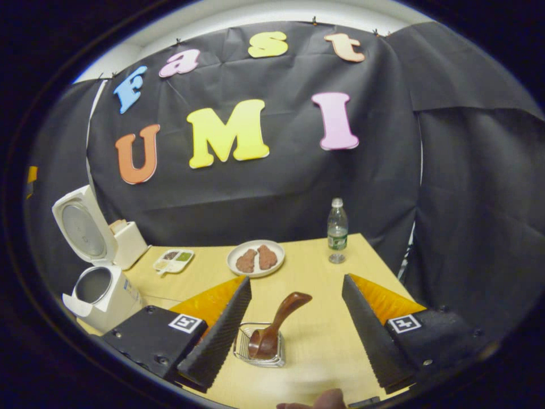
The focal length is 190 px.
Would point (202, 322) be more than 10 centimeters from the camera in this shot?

No

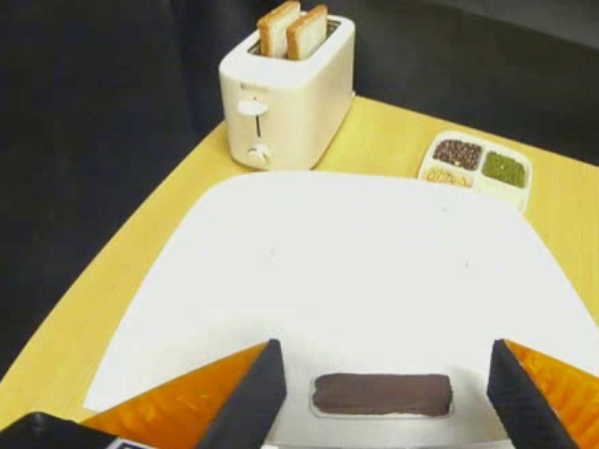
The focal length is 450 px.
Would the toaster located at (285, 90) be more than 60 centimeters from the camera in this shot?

No

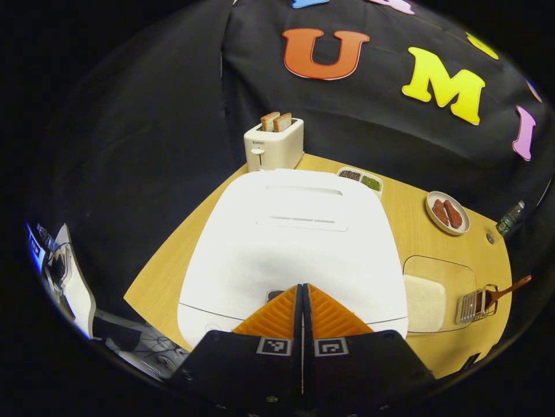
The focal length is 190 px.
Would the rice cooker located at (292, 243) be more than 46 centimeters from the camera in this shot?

No

